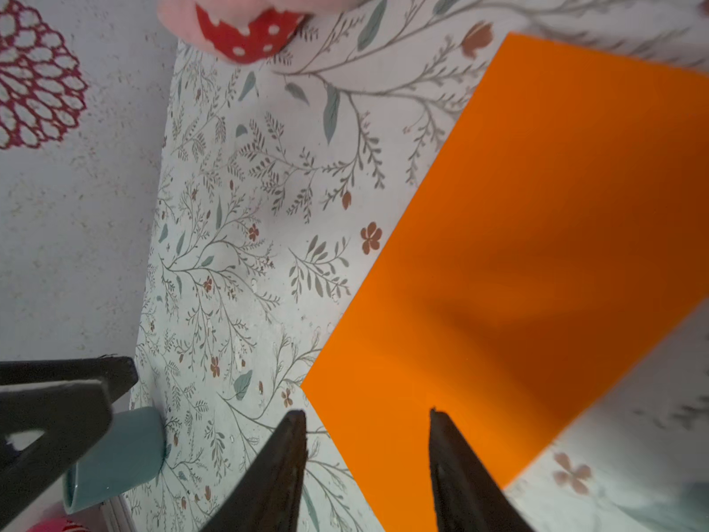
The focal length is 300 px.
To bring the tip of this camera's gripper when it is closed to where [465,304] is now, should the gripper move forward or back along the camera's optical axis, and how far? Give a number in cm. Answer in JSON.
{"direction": "forward", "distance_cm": 3.2}

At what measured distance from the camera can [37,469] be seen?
0.297 feet

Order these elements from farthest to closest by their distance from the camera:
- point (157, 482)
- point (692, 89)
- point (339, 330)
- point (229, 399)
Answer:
point (157, 482), point (229, 399), point (339, 330), point (692, 89)

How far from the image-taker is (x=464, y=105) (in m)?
0.140

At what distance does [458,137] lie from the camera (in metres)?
0.135

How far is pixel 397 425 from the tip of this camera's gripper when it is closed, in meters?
0.059

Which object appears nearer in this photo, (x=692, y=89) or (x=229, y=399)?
(x=692, y=89)

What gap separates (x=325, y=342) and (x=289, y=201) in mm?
102

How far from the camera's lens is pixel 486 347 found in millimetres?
120

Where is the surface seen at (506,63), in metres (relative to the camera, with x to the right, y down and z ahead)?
(0.066, -0.082, 0.124)

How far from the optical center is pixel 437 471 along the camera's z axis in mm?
85

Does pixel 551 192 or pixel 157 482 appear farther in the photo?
pixel 157 482

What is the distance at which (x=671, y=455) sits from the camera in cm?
9.0

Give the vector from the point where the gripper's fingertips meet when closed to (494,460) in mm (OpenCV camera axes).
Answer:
(52, 24, 22)

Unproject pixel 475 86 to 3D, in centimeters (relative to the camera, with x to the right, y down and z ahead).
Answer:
(5.8, -8.0, 13.7)

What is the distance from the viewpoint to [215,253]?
301 mm

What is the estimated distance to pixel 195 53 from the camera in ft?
1.216

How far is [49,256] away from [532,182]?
22.40 inches

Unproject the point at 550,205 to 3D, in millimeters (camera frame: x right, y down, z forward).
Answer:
(74, -22, 108)

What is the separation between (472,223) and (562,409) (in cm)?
7.3

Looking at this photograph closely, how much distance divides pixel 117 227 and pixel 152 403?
0.252 metres

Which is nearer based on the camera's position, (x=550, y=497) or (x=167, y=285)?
(x=550, y=497)

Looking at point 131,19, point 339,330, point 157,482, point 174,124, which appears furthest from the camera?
point 131,19

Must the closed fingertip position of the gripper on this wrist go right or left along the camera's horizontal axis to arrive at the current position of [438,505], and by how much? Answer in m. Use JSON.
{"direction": "right", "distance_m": 0.020}

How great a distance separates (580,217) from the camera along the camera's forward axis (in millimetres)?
102

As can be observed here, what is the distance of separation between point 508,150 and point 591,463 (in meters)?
0.113

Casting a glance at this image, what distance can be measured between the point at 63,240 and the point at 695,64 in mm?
610
